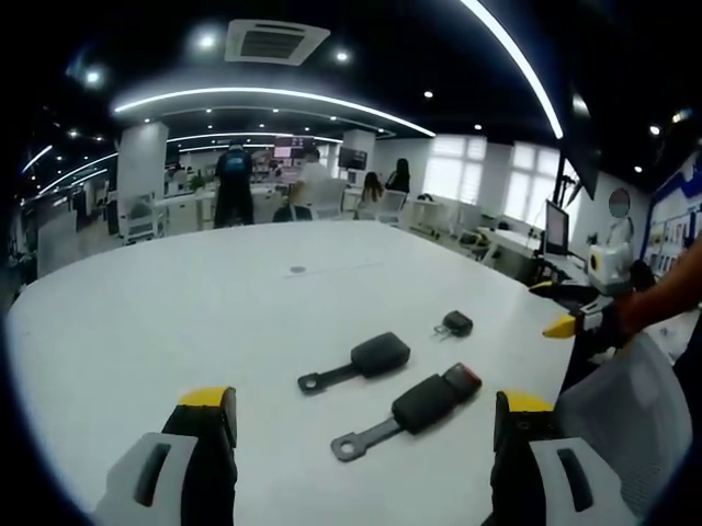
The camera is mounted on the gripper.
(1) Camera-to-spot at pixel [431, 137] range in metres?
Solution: 5.27
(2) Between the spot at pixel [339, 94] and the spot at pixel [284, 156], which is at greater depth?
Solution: spot at pixel [339, 94]
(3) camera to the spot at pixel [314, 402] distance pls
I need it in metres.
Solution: 0.25
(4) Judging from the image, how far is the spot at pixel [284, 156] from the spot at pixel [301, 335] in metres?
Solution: 3.66
